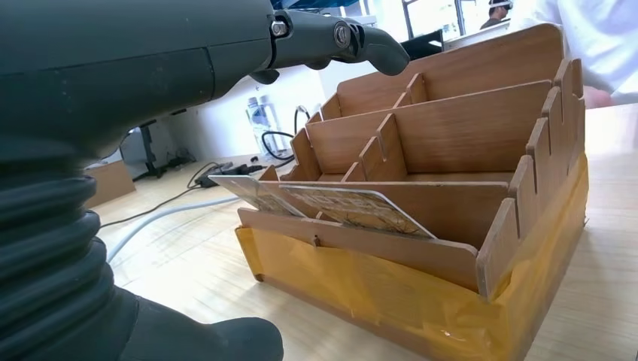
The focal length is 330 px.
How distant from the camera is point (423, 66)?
269 millimetres

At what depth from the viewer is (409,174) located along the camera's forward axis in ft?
0.857

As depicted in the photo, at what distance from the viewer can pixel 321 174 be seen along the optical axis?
0.326 m
